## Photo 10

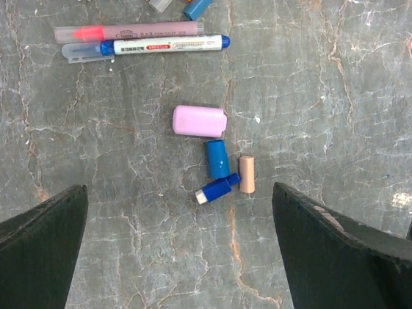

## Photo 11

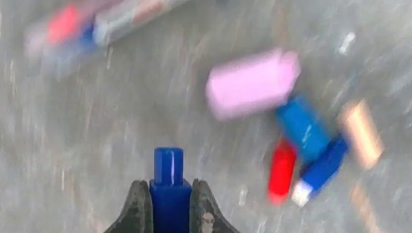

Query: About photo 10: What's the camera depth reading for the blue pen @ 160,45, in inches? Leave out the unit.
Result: 9.8
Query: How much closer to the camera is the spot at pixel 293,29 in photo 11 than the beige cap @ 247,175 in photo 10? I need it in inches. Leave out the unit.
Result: 1.9
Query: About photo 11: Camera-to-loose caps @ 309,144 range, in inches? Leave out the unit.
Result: 8.9
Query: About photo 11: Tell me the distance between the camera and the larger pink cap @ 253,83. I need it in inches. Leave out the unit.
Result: 8.7
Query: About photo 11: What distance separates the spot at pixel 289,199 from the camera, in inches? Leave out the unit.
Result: 10.1
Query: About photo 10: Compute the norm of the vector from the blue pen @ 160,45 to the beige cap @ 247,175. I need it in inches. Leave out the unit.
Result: 5.0
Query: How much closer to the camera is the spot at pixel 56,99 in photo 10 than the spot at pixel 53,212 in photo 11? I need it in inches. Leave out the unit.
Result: 1.7
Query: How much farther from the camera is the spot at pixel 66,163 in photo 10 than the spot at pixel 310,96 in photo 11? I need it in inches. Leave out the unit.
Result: 1.4
